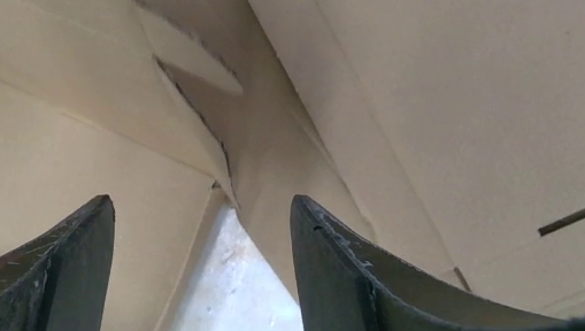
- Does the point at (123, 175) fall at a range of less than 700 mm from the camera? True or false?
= true
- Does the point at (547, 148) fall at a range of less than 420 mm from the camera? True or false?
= true
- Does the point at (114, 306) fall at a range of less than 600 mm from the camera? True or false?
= true
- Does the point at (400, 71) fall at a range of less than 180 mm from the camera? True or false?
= false
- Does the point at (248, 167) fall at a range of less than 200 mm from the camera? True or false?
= false
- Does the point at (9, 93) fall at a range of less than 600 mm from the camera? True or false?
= true
